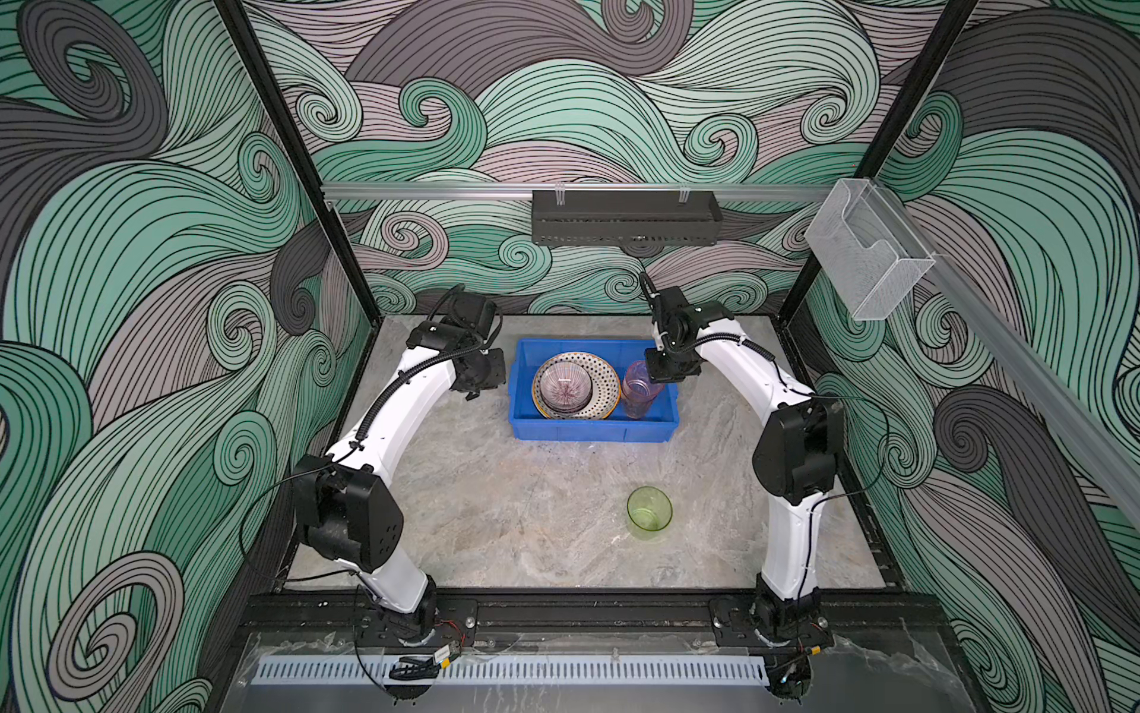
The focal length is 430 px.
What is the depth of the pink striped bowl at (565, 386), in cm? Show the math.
Edges: (547, 404), (583, 368)
Real size ≈ 11.3 cm
Size in the image = √((583 - 547)² + (404 - 368)²) = 51 px
Distance from the camera = focal length · real size / size in the image = 430 · 11.3 / 51 = 95.3 cm
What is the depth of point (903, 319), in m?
0.855
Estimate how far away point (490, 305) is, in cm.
68.3
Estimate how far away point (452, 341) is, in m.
0.574
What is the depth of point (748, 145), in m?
0.908
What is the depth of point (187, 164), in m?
0.652
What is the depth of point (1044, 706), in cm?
60.6
